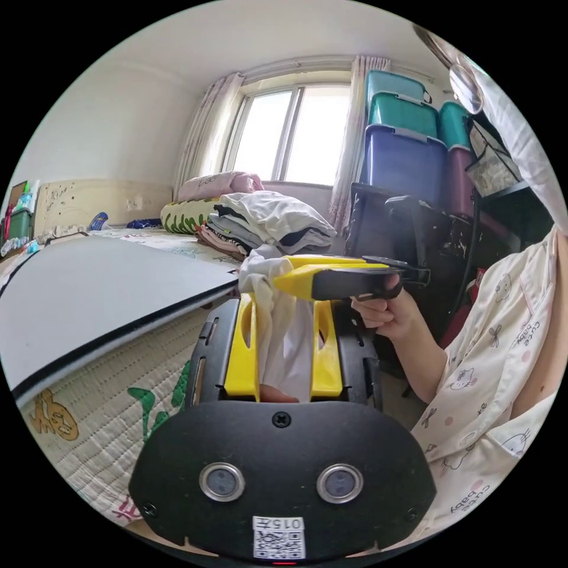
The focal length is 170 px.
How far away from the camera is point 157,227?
9.414 ft

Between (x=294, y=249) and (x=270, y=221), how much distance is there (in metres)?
0.234

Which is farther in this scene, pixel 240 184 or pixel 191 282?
pixel 240 184

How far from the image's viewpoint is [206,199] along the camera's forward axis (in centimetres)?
199.1

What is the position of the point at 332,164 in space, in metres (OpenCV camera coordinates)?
(0.887, -2.389, 2.571)

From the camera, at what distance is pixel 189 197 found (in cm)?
224.3

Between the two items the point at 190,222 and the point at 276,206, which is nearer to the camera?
the point at 276,206

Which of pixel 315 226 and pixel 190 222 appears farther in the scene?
pixel 190 222

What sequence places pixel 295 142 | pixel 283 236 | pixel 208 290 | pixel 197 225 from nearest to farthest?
pixel 208 290 → pixel 283 236 → pixel 197 225 → pixel 295 142

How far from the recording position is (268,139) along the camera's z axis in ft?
9.504

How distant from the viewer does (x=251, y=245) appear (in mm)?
934

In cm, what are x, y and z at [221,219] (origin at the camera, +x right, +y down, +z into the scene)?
(-49.1, -54.3, 116.1)

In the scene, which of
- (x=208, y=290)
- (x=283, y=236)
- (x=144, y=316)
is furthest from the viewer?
(x=283, y=236)

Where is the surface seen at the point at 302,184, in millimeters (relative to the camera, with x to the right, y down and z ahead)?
(298, -1830, 2568)

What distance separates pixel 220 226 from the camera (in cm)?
112.4

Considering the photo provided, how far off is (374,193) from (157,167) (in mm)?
5226

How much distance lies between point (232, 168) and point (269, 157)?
1031 millimetres

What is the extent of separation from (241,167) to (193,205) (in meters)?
2.162

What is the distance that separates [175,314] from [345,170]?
2.961m

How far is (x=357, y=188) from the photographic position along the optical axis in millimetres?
1038

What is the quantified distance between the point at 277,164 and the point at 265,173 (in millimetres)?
317

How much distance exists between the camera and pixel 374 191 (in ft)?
3.233

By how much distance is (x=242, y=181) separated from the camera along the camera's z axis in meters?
1.918
